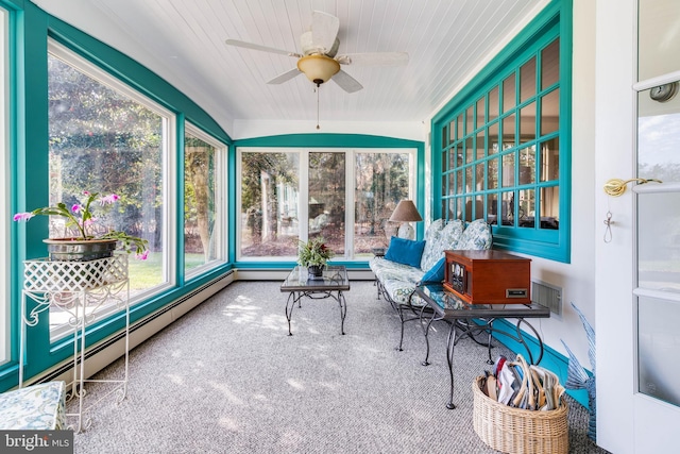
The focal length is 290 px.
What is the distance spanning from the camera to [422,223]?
487 centimetres

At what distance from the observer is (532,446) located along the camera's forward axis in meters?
1.29

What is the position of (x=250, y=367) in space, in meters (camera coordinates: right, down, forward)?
(-0.67, 1.05, 2.13)

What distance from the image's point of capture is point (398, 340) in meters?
2.60

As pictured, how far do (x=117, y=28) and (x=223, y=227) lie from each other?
9.91 feet

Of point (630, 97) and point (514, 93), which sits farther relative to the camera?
point (514, 93)

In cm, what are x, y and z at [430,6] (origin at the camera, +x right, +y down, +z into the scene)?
(67, -162, 210)

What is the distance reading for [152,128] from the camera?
2.93 m

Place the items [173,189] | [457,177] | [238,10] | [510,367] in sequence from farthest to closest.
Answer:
[457,177]
[173,189]
[238,10]
[510,367]

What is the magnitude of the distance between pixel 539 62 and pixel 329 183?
338cm

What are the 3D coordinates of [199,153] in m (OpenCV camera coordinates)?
(-1.97, -1.03, 3.99)

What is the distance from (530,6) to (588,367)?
2.50m

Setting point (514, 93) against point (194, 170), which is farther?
point (194, 170)

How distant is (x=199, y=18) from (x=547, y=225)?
10.2ft

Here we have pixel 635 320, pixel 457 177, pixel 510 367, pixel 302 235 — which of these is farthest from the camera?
pixel 302 235

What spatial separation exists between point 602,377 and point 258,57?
3.45 metres

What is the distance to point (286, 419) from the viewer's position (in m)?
1.58

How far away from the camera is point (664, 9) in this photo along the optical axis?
1.14 meters

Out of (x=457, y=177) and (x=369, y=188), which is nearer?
(x=457, y=177)

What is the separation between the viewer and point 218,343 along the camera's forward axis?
253cm

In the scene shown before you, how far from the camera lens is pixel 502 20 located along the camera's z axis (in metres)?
2.28

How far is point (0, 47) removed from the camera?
5.14ft

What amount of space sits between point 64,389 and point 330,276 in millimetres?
2213
